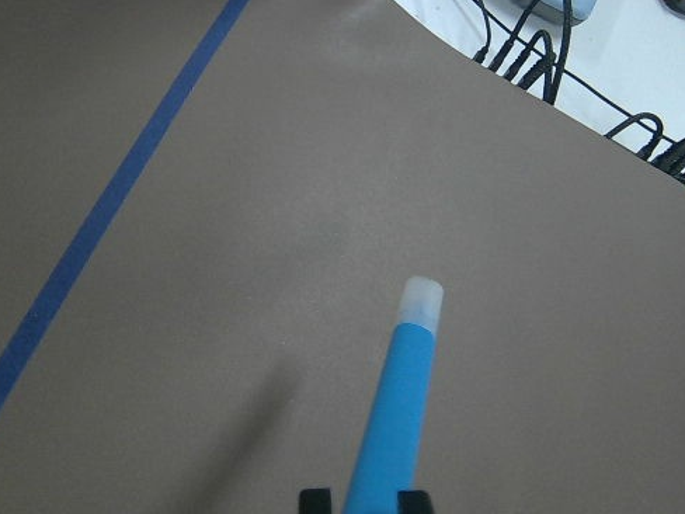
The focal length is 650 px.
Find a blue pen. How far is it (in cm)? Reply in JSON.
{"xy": [389, 454], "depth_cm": 17.2}
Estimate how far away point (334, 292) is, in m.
0.33
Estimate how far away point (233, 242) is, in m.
0.32
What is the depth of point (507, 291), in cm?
37.0
